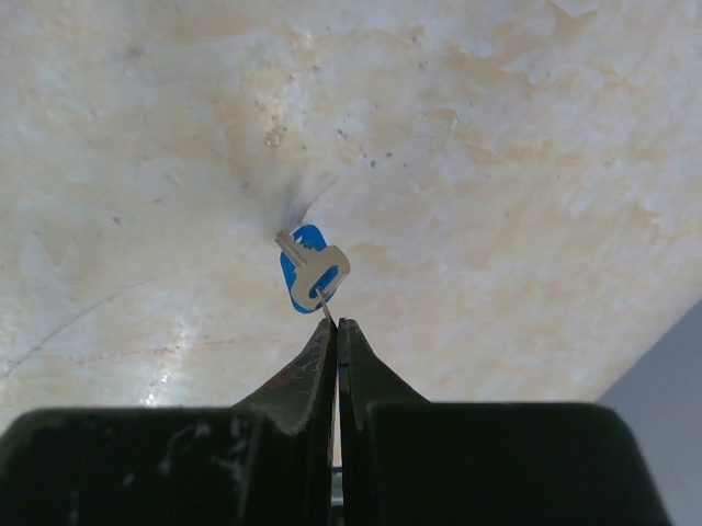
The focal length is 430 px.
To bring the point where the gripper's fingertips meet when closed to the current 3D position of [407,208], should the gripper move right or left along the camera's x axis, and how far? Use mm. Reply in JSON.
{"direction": "right", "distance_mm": 31}

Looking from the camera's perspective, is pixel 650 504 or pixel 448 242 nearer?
pixel 650 504

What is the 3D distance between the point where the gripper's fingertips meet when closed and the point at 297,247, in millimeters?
39

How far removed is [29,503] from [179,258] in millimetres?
162

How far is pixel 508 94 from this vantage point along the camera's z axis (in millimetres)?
187

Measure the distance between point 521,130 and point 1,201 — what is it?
0.212 m

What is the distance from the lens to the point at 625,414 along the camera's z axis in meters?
0.437

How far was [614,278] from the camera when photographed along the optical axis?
0.978ft

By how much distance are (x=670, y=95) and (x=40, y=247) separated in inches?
11.73

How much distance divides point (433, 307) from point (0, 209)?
0.205 m

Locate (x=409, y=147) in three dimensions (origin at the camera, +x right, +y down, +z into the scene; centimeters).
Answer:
(2.5, -5.2, 18.6)

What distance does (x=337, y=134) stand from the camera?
17.3 cm

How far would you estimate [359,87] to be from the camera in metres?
0.164

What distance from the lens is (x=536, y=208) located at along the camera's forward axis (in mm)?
233

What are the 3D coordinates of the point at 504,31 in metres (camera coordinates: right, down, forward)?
(0.061, -0.094, 0.170)

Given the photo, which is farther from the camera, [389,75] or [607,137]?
[607,137]

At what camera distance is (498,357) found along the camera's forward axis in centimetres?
30.8

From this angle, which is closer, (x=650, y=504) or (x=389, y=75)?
(x=650, y=504)

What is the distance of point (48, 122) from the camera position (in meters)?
0.138

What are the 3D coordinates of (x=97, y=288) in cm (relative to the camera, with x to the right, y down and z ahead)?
(-10.6, 0.9, 17.7)

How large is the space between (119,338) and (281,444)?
7.47 inches

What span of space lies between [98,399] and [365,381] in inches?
7.22

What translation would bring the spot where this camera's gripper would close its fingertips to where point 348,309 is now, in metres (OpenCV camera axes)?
(0.002, 0.003, 0.082)

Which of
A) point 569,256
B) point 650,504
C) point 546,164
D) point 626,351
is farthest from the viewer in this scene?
point 626,351

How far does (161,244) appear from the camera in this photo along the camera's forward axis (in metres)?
0.175

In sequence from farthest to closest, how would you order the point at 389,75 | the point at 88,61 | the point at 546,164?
the point at 546,164 → the point at 389,75 → the point at 88,61

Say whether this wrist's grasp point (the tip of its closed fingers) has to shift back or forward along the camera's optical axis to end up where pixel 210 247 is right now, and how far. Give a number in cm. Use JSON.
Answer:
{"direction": "forward", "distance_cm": 3.4}
